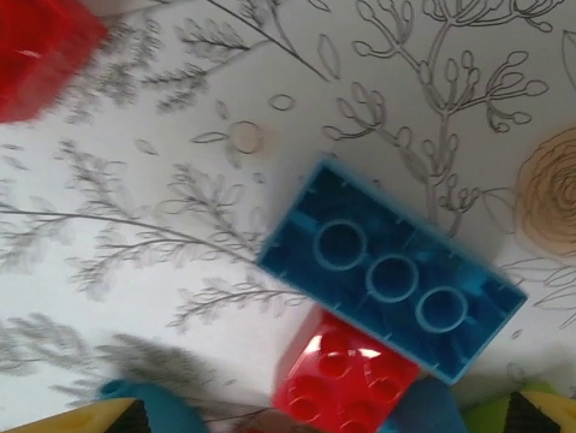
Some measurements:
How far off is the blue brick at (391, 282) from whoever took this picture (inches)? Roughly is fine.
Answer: 5 in from the camera.
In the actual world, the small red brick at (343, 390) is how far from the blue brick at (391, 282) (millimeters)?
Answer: Just about 35 mm.
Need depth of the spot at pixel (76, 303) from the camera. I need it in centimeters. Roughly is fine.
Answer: 15 cm from the camera.
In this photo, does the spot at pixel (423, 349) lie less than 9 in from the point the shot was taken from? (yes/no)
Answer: Yes
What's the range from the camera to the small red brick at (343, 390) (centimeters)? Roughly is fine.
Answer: Maybe 13 cm.
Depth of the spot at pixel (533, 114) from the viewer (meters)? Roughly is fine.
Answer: 0.13 m or so.
